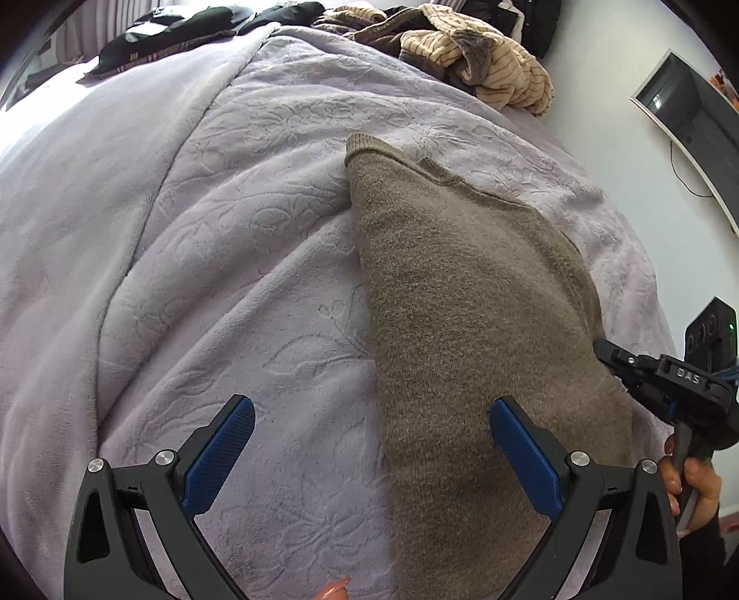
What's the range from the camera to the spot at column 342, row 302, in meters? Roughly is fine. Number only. 0.17
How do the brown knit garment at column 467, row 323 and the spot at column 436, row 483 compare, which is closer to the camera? spot at column 436, row 483
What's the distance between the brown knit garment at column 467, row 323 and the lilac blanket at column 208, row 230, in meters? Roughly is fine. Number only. 0.15
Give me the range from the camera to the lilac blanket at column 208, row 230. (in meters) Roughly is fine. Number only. 0.15
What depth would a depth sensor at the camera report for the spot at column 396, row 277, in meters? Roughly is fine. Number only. 0.14
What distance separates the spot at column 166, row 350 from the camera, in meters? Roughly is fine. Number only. 0.12
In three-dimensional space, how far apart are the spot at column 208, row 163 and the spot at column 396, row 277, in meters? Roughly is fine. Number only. 0.18
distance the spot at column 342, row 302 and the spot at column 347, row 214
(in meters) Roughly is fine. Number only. 0.07
